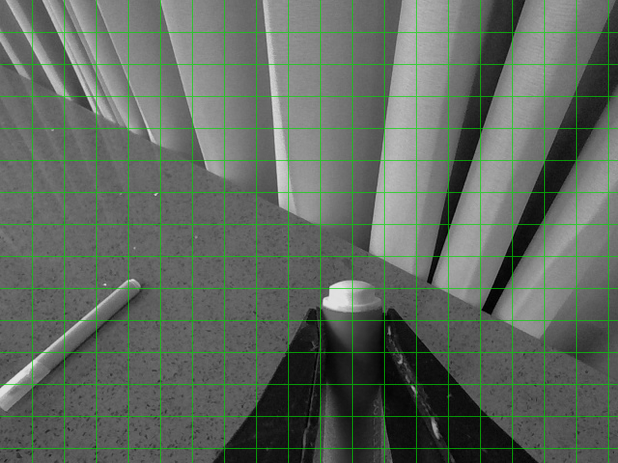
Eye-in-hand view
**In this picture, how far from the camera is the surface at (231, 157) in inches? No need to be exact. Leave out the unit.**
18

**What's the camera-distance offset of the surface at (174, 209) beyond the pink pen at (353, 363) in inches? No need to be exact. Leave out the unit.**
15

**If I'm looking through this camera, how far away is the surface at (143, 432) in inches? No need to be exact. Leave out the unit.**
11

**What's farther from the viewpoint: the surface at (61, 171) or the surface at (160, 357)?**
surface at (61, 171)

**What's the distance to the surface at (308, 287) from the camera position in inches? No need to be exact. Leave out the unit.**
14

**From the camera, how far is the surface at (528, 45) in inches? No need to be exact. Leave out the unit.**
7

